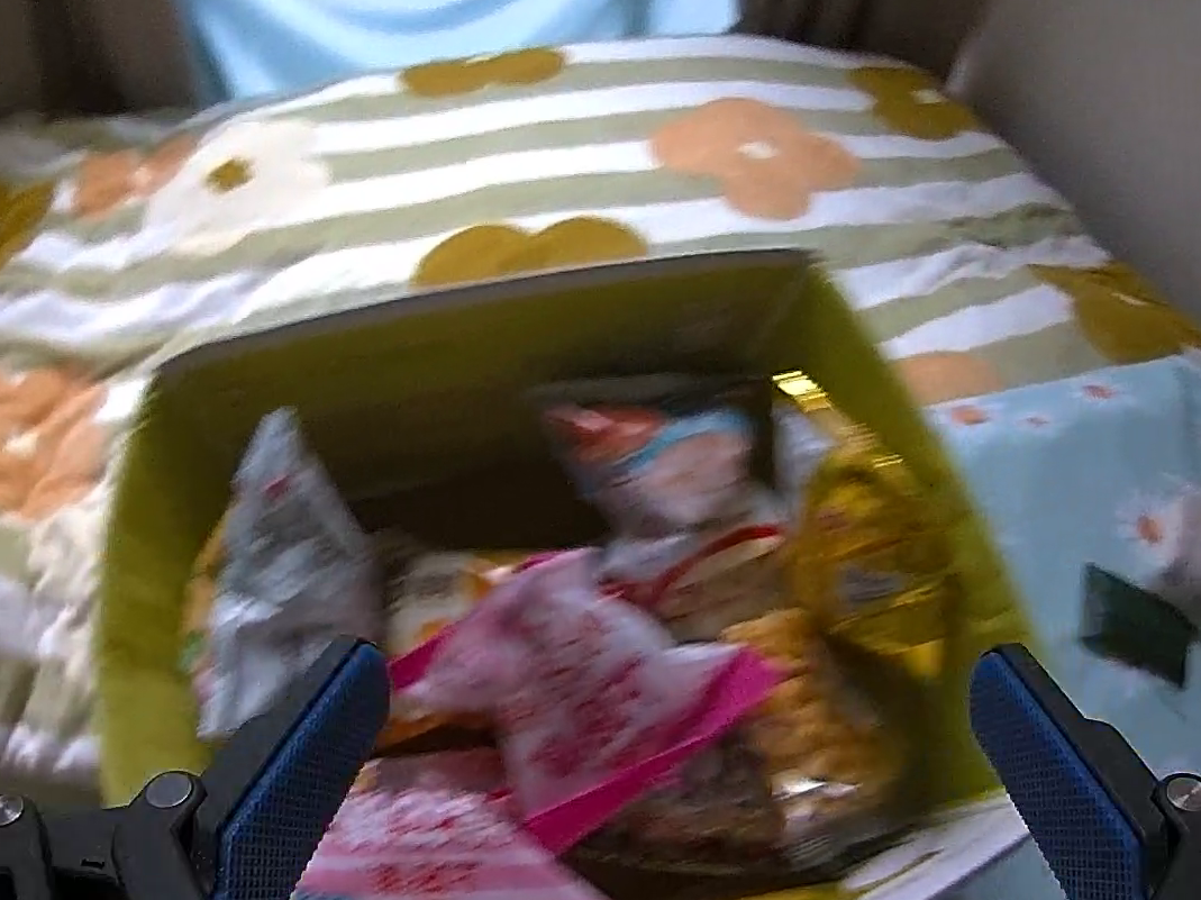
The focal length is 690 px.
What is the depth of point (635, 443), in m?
0.274
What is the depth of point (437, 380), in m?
0.288
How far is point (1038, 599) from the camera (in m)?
0.352
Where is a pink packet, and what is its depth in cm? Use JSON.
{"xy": [598, 701], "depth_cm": 21.3}
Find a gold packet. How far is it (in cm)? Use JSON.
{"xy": [872, 544], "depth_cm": 22.0}
